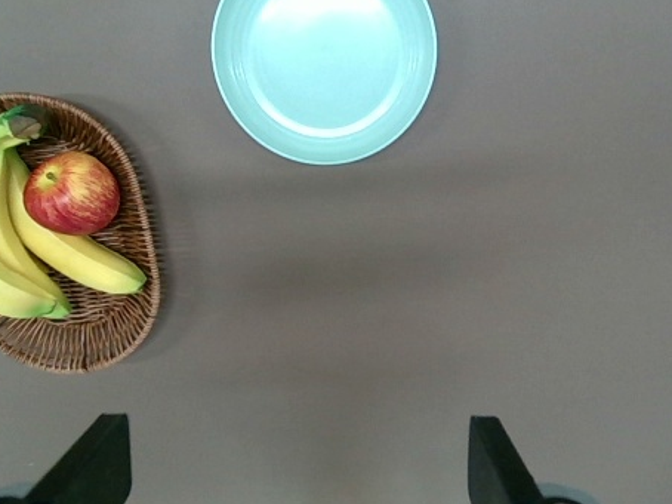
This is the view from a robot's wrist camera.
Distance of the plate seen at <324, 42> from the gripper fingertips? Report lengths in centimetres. Approx. 41.6 centimetres
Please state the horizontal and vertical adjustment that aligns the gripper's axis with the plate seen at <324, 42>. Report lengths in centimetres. Left by 0.2 centimetres, up by 18.3 centimetres
